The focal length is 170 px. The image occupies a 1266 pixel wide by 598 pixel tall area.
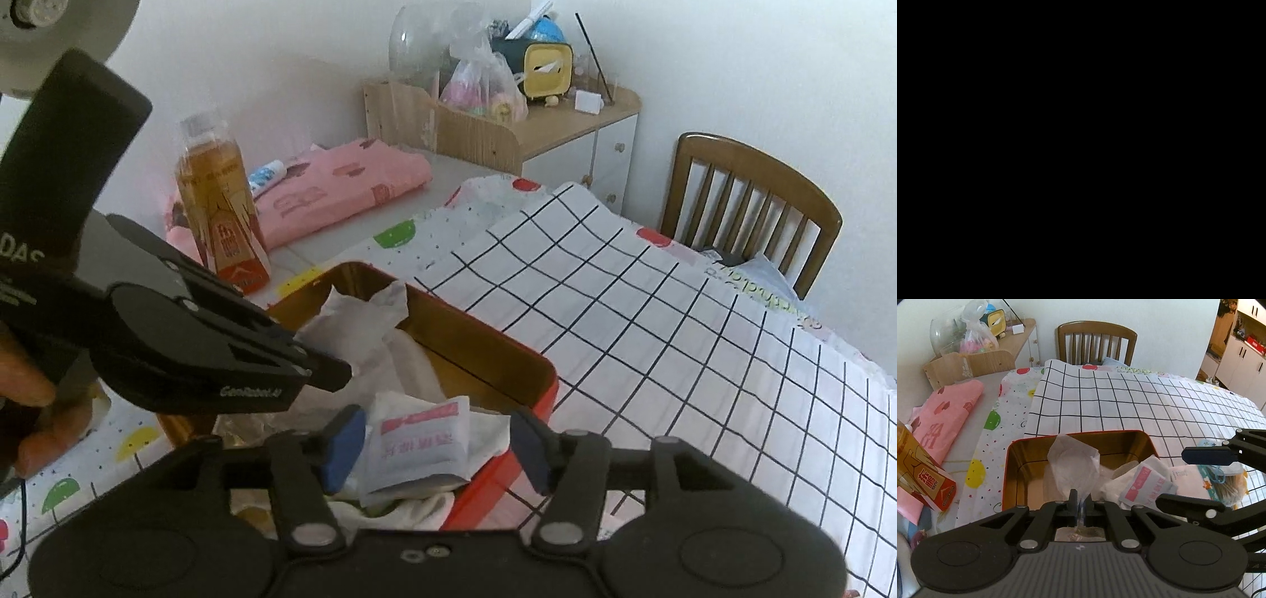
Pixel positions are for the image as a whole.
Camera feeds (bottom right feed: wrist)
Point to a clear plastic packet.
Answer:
[1073,467]

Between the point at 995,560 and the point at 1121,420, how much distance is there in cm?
31.1

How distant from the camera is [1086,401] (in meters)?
0.348

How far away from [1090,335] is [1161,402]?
774 mm

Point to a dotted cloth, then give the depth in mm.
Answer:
(1008, 414), 325 mm

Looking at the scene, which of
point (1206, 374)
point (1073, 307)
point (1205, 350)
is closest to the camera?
point (1073, 307)

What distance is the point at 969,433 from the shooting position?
11.56 inches

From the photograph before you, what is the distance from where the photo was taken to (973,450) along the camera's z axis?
27.0 centimetres

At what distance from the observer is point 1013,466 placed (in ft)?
0.669

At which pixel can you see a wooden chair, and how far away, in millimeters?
(1097, 327), 780 millimeters

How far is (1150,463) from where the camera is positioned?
19.2cm

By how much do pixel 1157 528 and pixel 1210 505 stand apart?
52 mm

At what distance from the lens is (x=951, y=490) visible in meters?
0.210

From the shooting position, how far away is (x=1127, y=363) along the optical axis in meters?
0.901

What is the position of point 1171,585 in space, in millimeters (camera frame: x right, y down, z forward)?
(26, 38, 33)

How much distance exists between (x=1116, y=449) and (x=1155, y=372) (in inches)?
14.31

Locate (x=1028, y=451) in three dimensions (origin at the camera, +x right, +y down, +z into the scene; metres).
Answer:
(-0.067, -0.001, 0.220)

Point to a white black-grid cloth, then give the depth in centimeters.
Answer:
[1127, 402], 35.2 centimeters

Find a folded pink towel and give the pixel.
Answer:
(943, 414)

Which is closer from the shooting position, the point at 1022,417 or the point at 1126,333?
the point at 1022,417

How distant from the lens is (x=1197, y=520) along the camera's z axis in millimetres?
87

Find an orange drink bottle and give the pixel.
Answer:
(918, 469)

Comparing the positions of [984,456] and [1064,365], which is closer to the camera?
[984,456]
